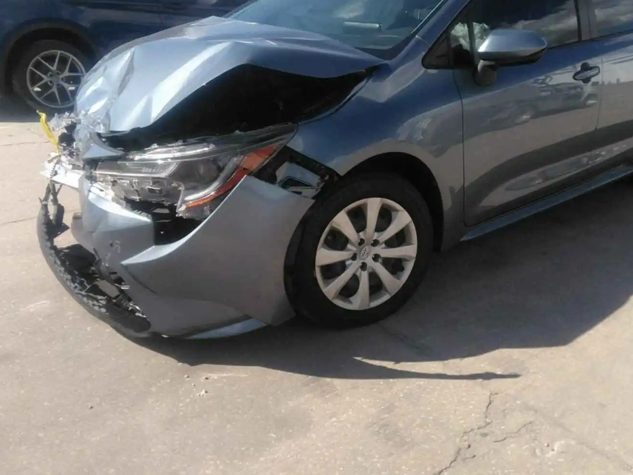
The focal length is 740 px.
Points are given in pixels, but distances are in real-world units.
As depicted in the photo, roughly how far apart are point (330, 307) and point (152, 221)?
33.0 inches

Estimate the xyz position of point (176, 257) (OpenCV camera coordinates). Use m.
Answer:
(-0.53, 0.08, 2.85)

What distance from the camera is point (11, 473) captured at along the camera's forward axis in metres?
2.56

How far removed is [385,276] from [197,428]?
1.08 metres

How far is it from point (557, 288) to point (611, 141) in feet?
3.92

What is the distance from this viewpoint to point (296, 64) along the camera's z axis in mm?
3022

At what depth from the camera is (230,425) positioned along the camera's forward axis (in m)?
2.77

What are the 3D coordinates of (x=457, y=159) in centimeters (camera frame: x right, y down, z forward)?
(67, -37, 348)

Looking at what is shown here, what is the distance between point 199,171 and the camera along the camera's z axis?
285 cm

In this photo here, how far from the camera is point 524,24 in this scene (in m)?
3.85

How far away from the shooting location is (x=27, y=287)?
12.7 ft

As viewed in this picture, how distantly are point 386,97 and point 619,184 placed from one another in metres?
2.97

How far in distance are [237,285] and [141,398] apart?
567 mm

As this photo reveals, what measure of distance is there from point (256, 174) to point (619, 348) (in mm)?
1764

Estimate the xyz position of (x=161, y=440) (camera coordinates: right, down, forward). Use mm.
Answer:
(-550, 724, 2701)

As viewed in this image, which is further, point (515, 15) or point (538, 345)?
point (515, 15)

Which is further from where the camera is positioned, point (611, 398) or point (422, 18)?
point (422, 18)

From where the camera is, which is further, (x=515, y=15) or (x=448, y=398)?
(x=515, y=15)

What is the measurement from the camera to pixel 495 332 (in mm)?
3370

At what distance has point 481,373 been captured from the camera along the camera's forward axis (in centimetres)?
304

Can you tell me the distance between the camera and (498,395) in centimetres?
289
